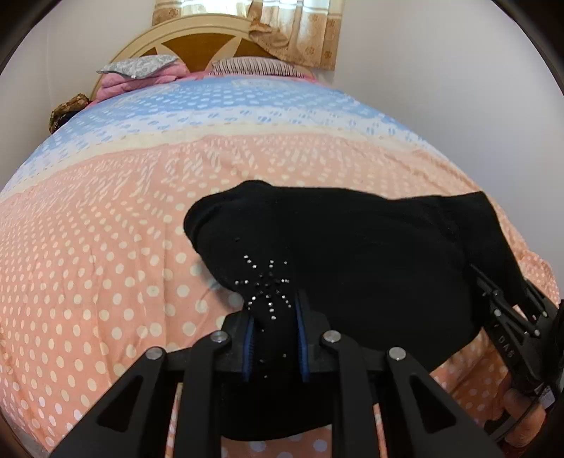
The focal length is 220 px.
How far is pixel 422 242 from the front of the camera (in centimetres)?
13.9

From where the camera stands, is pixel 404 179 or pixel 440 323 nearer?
pixel 440 323

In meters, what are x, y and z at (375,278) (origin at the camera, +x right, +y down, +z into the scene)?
(0.064, 0.024, 0.128)

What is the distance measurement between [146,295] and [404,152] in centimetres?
54.9

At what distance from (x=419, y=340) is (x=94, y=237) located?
0.306 metres

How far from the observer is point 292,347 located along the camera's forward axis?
8.7 cm

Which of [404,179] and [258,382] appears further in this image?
[404,179]

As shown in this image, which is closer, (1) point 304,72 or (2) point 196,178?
(2) point 196,178

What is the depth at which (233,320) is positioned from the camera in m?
0.087

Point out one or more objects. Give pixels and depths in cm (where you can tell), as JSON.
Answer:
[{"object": "headboard", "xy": [219, 46]}, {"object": "rhinestone star", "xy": [267, 285], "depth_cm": 10.2}, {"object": "bedspread", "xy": [105, 246], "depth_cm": 16.5}]

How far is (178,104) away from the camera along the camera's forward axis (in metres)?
0.497

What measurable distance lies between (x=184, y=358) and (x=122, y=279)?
0.126 meters

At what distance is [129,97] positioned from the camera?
673 mm

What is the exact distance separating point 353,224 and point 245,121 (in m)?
0.363

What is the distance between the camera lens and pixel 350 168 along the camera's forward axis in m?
0.272

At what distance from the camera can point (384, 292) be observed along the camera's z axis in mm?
125

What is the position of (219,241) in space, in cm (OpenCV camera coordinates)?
(-3.3, 0.0, 12.4)

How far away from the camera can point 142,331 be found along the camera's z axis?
4.92 inches
